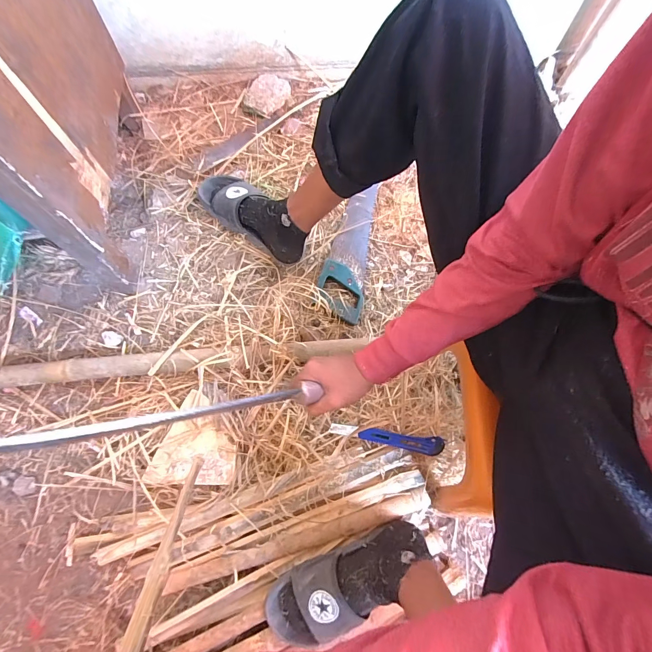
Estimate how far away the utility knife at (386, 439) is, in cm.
57.5
